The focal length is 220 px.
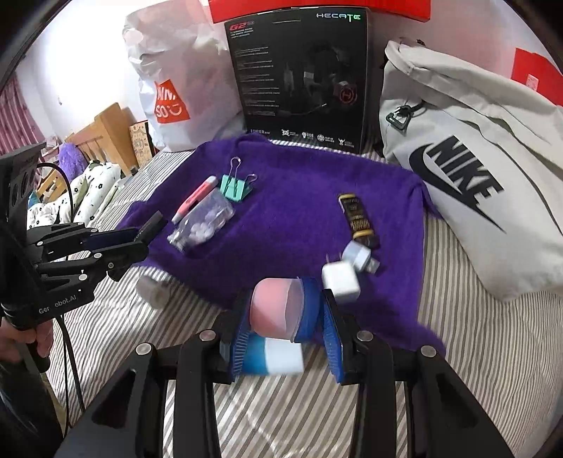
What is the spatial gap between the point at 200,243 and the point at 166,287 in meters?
0.065

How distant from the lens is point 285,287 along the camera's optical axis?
113 mm

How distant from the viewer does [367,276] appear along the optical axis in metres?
0.195

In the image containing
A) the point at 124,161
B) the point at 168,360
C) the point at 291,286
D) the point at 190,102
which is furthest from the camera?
the point at 124,161

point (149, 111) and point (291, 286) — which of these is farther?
point (149, 111)

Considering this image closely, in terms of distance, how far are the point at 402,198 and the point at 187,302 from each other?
26.7 cm

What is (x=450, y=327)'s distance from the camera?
0.153 metres

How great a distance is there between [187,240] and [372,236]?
0.195m

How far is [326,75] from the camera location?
0.759 feet

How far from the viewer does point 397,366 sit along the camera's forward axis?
6.2cm

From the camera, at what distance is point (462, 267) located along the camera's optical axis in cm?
18.6

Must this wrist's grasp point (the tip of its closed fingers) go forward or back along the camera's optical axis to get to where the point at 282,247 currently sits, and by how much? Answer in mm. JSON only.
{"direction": "forward", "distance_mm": 96}

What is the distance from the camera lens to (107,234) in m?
0.137

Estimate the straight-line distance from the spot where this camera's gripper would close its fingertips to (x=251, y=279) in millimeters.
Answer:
86

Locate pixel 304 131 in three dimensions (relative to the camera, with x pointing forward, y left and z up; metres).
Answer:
(0.325, -0.030, 0.178)

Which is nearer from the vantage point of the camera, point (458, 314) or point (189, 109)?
point (458, 314)

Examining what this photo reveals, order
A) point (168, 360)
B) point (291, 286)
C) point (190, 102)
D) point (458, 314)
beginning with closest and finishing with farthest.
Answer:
point (168, 360)
point (291, 286)
point (458, 314)
point (190, 102)

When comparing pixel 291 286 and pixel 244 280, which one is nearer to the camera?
pixel 291 286

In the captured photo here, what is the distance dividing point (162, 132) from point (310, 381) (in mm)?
457

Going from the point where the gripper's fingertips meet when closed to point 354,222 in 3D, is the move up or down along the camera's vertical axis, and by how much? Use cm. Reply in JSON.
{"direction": "up", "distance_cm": 5.5}

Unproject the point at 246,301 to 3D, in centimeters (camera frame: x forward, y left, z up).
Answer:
(10.4, 2.0, -3.1)

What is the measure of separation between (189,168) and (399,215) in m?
0.303

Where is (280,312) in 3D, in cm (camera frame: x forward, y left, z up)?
(10.4, 0.3, -3.7)

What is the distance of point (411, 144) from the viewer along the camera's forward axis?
0.217 metres

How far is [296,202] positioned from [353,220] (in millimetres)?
74

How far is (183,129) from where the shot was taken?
323 millimetres

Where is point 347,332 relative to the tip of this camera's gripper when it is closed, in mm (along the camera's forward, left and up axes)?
(-50, -23, -1)
